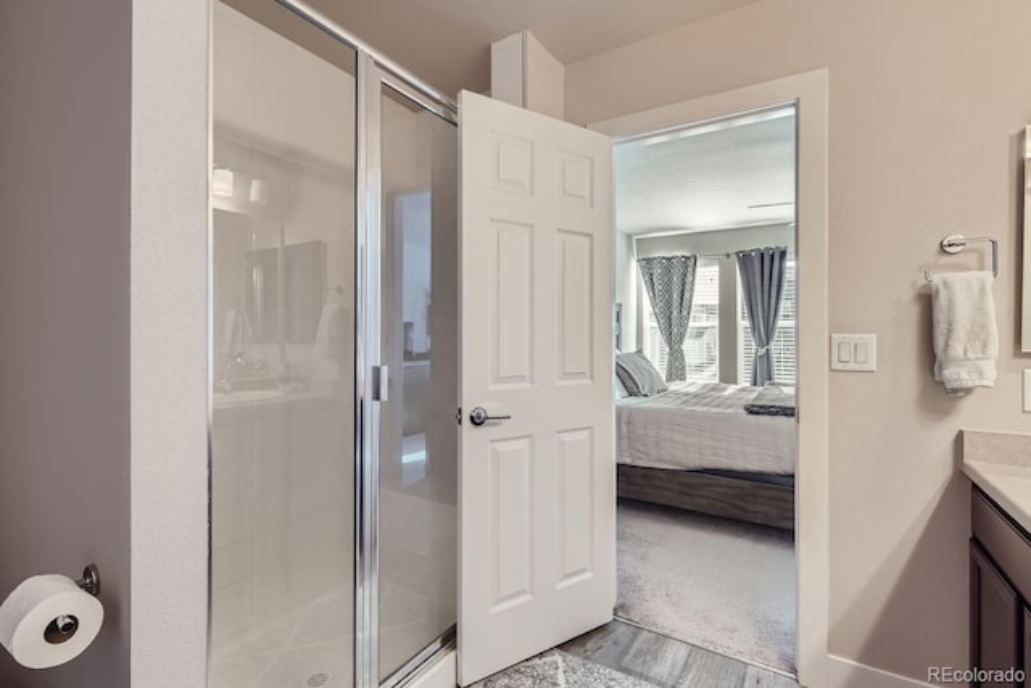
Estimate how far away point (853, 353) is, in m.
1.645
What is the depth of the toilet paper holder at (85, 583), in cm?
73.0
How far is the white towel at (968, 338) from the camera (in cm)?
144.7
